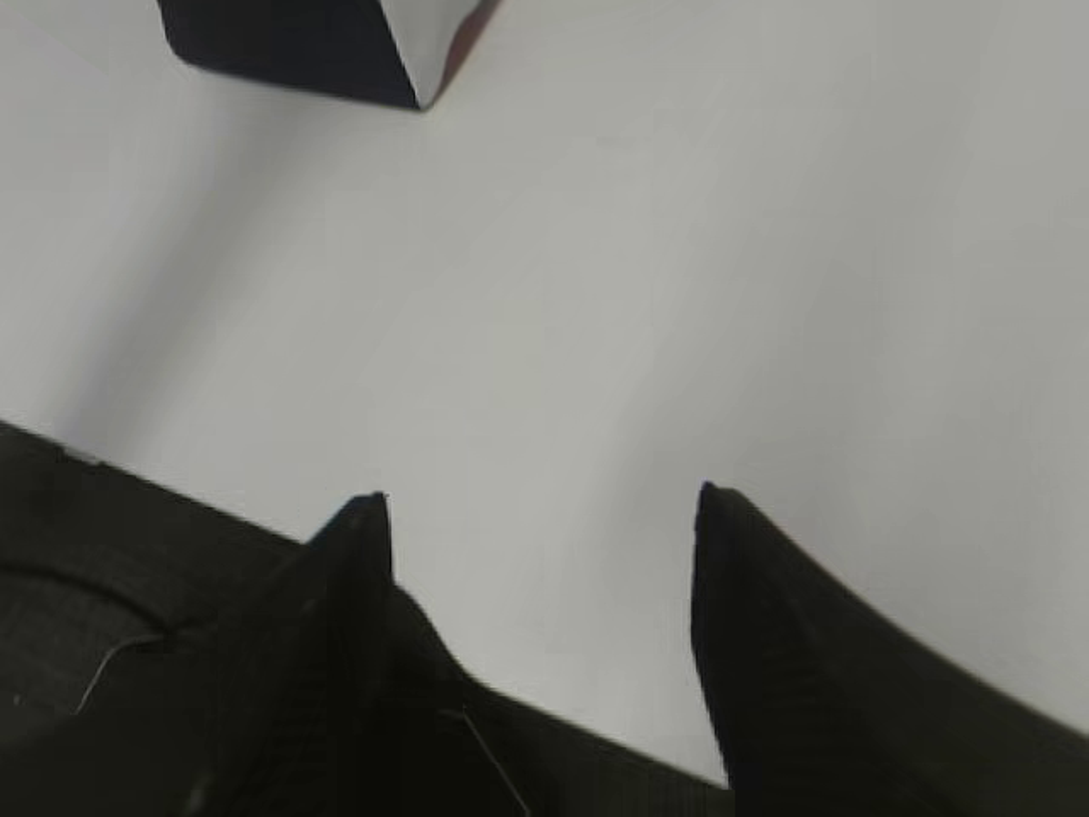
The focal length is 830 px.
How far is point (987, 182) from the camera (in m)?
0.393
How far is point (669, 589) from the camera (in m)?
0.347
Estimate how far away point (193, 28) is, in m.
0.396
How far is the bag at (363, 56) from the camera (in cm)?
41.5
